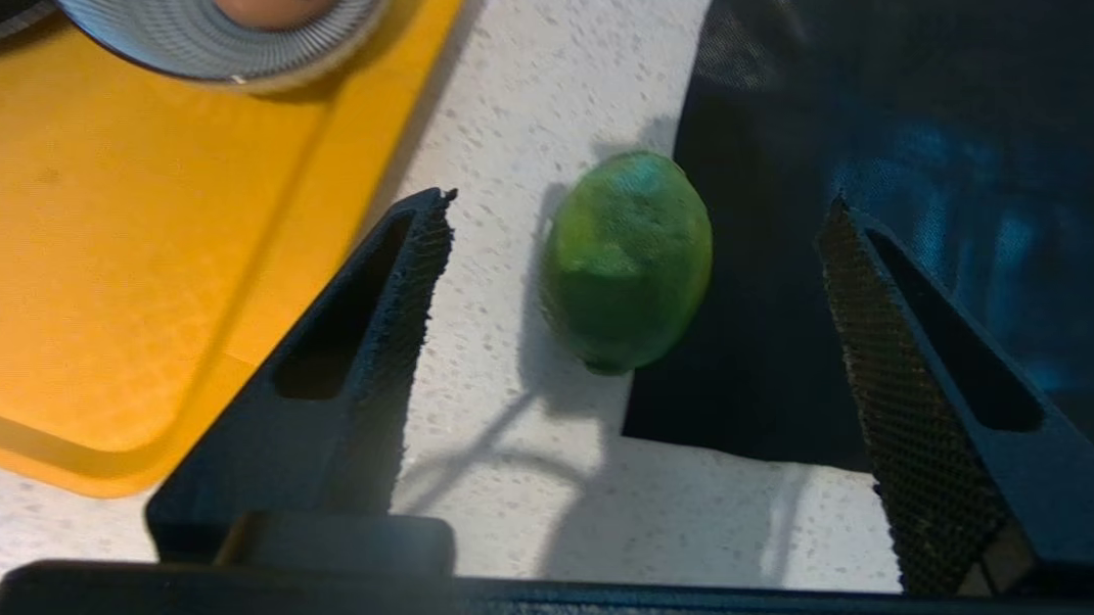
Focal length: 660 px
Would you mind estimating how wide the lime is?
Best guess: 6.8 centimetres.

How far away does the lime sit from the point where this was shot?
The camera is 21.0 centimetres from the lime.

